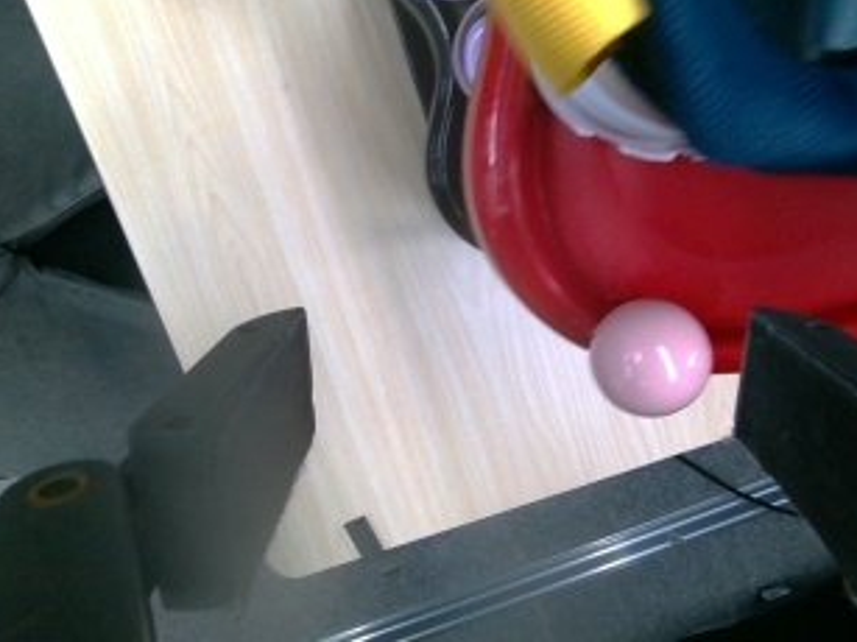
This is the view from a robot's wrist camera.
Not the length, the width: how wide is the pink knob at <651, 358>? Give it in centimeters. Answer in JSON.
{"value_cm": 3.0}
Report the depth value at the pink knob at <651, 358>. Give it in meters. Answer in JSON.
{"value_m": 0.150}
